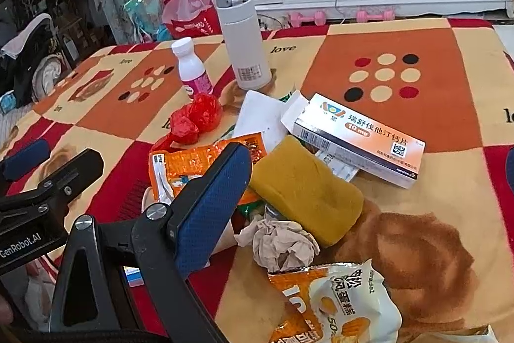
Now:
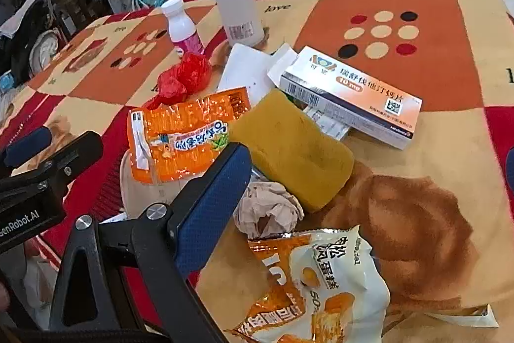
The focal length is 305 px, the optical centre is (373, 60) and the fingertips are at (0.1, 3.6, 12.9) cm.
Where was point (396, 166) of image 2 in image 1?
[402, 203]
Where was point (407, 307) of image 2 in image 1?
[415, 329]
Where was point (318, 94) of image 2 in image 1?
[329, 139]
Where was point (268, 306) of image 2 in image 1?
[288, 331]
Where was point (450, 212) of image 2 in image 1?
[452, 244]
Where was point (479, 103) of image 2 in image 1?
[478, 143]
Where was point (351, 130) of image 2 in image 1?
[360, 172]
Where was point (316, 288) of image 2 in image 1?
[333, 314]
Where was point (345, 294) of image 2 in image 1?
[361, 319]
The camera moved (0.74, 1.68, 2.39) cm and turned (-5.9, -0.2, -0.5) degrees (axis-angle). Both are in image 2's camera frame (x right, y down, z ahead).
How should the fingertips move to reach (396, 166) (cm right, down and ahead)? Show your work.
Same point in image 1: (402, 203)
Lens distortion: too large to triangulate
Depth ≈ 27.1 cm
Right of the camera ≈ 2.2 cm
Down from the camera ≈ 9.8 cm
Offset = (right, down, depth) - fingertips = (2.2, 9.8, 27.1) - (0.1, 3.6, 12.9) = (2.1, 6.2, 14.2) cm
Between the fingers? no
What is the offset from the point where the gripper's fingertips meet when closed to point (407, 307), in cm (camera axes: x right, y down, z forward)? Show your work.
Same point in image 1: (415, 329)
Lens distortion: too large to triangulate
Depth ≈ 15.8 cm
Right of the camera ≈ 2.3 cm
Down from the camera ≈ 17.1 cm
Offset = (right, down, depth) - fingertips = (2.3, 17.1, 15.8) - (0.1, 3.6, 12.9) = (2.2, 13.5, 2.9) cm
Between the fingers? no
